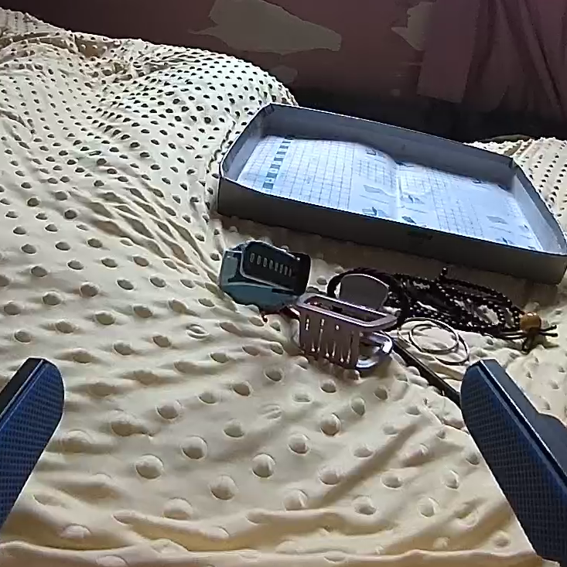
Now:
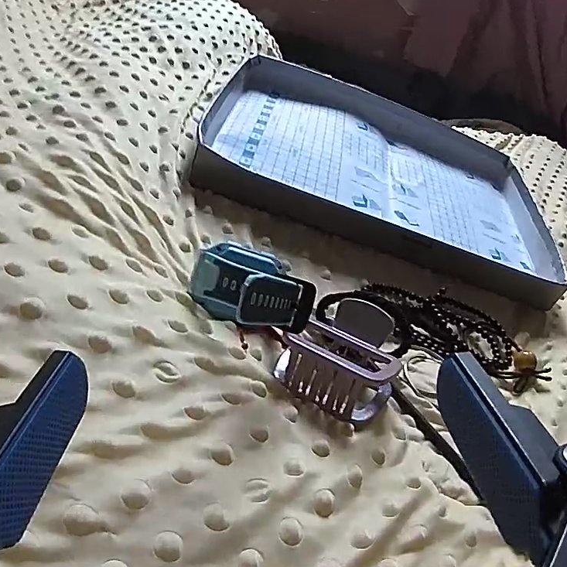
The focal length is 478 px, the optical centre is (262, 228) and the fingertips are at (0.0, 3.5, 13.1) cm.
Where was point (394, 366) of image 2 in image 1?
[390, 320]
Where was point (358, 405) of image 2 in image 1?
[362, 356]
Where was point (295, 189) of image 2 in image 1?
[309, 204]
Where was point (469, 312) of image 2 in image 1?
[476, 290]
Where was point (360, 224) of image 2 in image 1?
[369, 228]
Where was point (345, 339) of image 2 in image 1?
[348, 306]
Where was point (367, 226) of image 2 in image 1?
[375, 228]
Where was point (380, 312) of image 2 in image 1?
[377, 282]
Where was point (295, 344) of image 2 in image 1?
[302, 309]
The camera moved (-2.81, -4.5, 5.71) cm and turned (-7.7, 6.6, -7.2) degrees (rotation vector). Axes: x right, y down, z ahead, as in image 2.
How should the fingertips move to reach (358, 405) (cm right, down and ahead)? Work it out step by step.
Match in image 1: (362, 356)
Lens distortion: significant, but it mostly cancels in the depth
Without the rotation = (362, 356) rotated by (7.7, -6.6, 7.2) degrees = (292, 295)
Parallax in y = 295 - 405 = -110 px
Pixels from centre = 295 - 228 = 67 px
Depth = (focal length × move down - pixels from centre × move ahead) / parallax = (478 × (-4.5) - 67 × 5.71) / (-110) = (-2151 - 382.57) / (-110) = -2533.57 / (-110) = 23.0 cm
Right of the camera ≈ 4.9 cm
Down from the camera ≈ 9.1 cm
From the fingertips = (right, down, depth) - fingertips = (4.9, 9.1, 23.0) - (0.0, 3.5, 13.1) = (4.9, 5.6, 9.9) cm
Between the fingers? no
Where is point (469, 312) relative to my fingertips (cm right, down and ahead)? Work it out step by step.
Match in image 1: (476, 290)
Lens distortion: significant, but it mostly cancels in the depth
Without the rotation = (476, 290) rotated by (7.7, -6.6, 7.2) degrees = (406, 246)
Parallax in y = 246 - 312 = -66 px
Pixels from centre = 246 - 228 = 18 px
Depth = (focal length × move down - pixels from centre × move ahead) / parallax = (478 × (-4.5) - 18 × 5.71) / (-66) = (-2151 - 102.78) / (-66) = -2253.78 / (-66) = 34.1 cm
Right of the camera ≈ 16.0 cm
Down from the camera ≈ 6.5 cm
From the fingertips = (right, down, depth) - fingertips = (16.0, 6.5, 34.1) - (0.0, 3.5, 13.1) = (16.0, 3.0, 21.0) cm
Between the fingers? no
